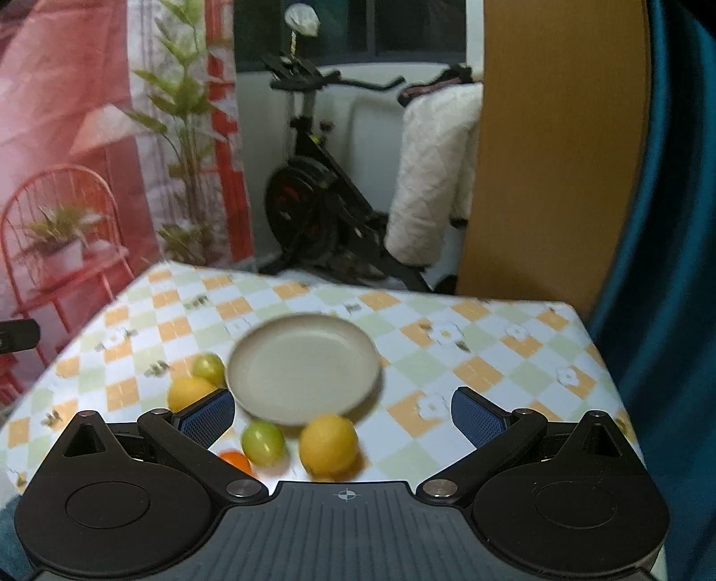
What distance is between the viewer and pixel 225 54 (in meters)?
0.849

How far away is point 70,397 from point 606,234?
95.1cm

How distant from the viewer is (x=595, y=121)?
14.67 inches

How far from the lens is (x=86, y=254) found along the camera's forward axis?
807mm

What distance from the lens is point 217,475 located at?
0.198 feet

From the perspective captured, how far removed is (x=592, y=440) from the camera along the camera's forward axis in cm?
6.9

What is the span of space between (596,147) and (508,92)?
0.186 metres

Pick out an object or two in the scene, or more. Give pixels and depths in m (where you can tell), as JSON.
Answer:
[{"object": "lemon", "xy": [329, 446], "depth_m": 0.298}, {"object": "beige plate", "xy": [304, 366], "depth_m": 0.445}, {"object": "orange fruit", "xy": [236, 460]}, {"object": "blue curtain", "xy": [671, 223]}, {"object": "green fruit", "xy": [263, 440], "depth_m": 0.315}, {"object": "wooden panel", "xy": [550, 156], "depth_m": 0.465}]

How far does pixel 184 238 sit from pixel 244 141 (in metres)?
0.623

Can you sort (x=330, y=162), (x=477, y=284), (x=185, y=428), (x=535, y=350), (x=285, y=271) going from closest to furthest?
(x=185, y=428) → (x=535, y=350) → (x=477, y=284) → (x=330, y=162) → (x=285, y=271)

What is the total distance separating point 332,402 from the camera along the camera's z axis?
15.55 inches

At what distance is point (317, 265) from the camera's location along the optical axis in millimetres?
1555

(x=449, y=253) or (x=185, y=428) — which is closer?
(x=185, y=428)

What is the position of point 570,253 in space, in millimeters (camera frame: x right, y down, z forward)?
(433, -113, 525)

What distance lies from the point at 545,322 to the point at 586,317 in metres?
0.148

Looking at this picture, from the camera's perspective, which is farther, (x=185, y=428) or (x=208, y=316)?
(x=208, y=316)

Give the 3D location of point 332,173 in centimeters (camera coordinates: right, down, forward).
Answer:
(-4.2, -53.9, 122.1)

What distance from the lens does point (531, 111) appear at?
1.452 feet
